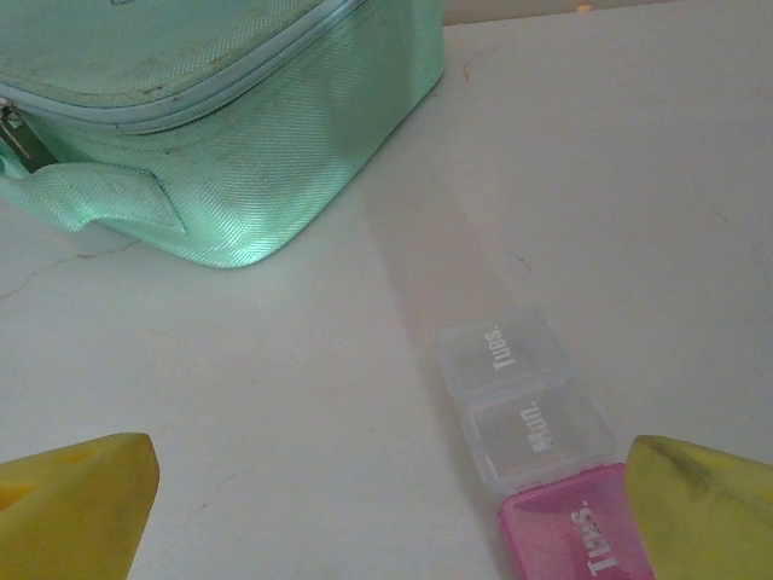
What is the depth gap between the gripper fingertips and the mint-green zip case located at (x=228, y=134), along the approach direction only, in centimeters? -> approx. 11.6 cm
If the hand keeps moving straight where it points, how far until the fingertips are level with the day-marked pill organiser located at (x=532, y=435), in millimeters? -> approx. 38 mm
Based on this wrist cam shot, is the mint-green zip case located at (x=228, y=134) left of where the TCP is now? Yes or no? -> yes
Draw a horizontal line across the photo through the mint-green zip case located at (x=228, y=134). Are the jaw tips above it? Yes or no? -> no
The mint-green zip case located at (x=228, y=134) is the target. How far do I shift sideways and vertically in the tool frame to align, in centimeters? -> left 6.1 cm, then up 4.4 cm
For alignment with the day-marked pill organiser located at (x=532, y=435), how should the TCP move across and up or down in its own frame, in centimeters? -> right 4.2 cm, then down 3.0 cm
